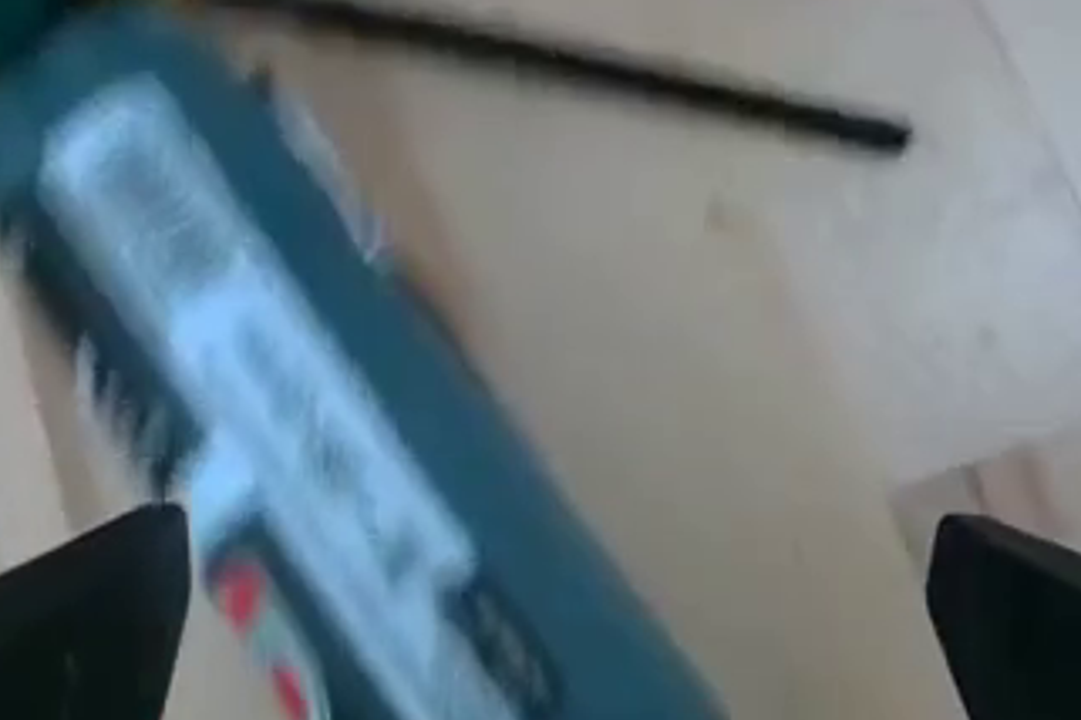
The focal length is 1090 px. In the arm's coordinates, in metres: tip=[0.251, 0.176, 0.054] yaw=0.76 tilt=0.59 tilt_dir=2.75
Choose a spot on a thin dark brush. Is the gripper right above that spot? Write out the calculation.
Thin dark brush: at (547, 52)
Spot straight below the gripper: (607, 555)
Error right in the picture ≈ -0.013 m
Error up in the picture ≈ 0.085 m
Picture right, in the arm's axes = (cos(yaw), sin(yaw)) = (cos(0.76), sin(0.76)) = (0.725, 0.689)
Picture up, in the arm's axes = (-sin(yaw), cos(yaw)) = (-0.689, 0.725)
Move = error right × picture right + error up × picture up = -0.013 × (0.725, 0.689) + 0.085 × (-0.689, 0.725) = (-0.068, 0.053) m
New position = tip + move = (0.251, 0.176) + (-0.068, 0.053) = (0.183, 0.229) m
Length of the move = √((-0.068)² + 0.053²) = 0.086 m
Lined up (within 0.02 m)? 0.086 ≥ 0.02, so no
